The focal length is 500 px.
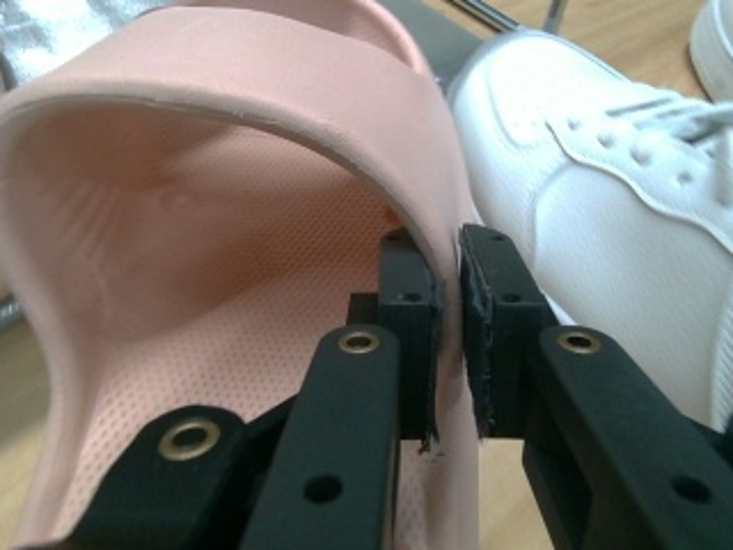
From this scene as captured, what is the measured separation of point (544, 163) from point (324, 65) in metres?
0.10

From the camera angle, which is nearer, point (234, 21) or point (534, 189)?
point (234, 21)

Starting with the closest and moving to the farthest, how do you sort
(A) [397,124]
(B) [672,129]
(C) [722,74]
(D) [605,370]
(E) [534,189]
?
(D) [605,370]
(A) [397,124]
(B) [672,129]
(E) [534,189]
(C) [722,74]

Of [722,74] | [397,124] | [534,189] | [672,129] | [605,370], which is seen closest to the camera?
[605,370]

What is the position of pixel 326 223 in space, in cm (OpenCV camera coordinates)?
(-1.3, -1.7, 16.5)

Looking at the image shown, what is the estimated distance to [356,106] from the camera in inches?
3.76

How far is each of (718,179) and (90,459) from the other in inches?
6.91

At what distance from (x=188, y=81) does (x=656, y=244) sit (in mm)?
127

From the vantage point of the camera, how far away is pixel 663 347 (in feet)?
0.44

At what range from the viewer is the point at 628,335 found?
5.69 inches

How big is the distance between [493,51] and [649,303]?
5.53 inches

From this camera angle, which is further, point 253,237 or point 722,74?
point 722,74

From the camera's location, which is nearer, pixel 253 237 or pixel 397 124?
pixel 397 124

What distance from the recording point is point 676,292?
131mm

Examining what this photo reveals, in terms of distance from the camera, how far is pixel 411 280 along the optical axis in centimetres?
8.8

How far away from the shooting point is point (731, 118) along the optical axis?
0.15m

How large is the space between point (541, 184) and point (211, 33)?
12.1 centimetres

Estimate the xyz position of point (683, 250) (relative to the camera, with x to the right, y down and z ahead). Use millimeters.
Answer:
(88, -7, 130)

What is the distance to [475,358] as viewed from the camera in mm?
85

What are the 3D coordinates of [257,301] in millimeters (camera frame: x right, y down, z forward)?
(-33, 8, 158)

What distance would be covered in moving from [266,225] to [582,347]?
0.382 feet

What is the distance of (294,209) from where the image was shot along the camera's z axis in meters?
0.17

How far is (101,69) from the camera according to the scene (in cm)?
8.5
